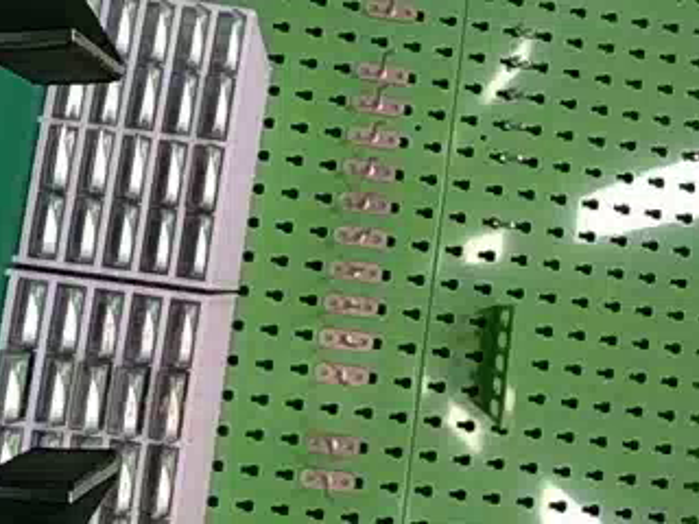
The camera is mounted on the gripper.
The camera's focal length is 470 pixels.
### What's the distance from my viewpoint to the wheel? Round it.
Not in this picture

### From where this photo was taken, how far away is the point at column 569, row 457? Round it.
27 inches

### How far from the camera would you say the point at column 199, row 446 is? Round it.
23 inches

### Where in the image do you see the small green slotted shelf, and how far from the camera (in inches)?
column 499, row 365, 25 inches

